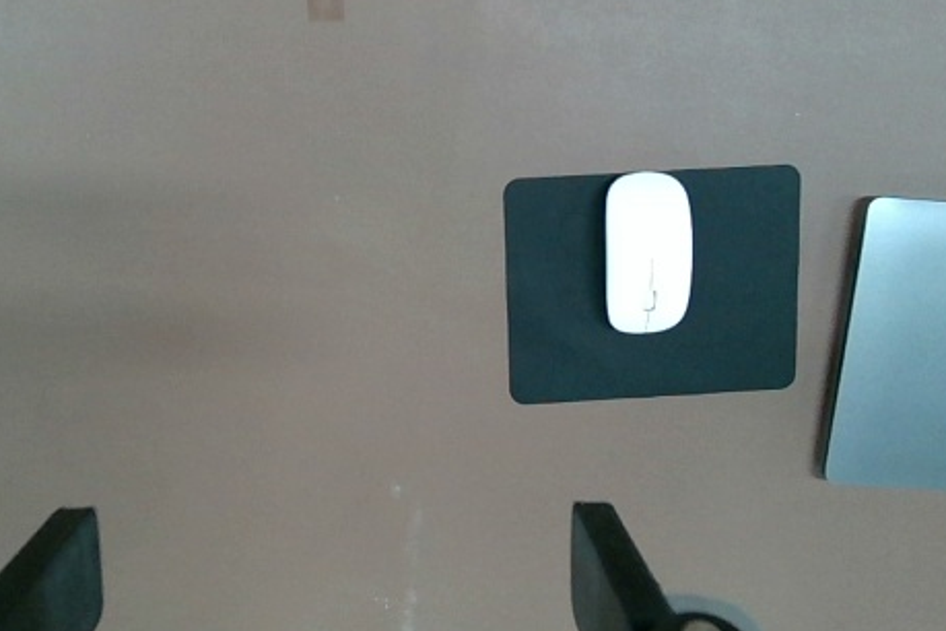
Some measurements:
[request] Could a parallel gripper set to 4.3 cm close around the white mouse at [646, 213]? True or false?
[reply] False.
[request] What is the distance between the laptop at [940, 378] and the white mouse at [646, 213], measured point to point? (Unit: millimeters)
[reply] 256 mm.
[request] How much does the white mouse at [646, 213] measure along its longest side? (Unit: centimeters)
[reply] 11.2 cm.
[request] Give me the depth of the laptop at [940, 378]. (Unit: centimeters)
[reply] 57.3 cm.
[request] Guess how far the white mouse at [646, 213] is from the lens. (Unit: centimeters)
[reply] 54.2 cm.
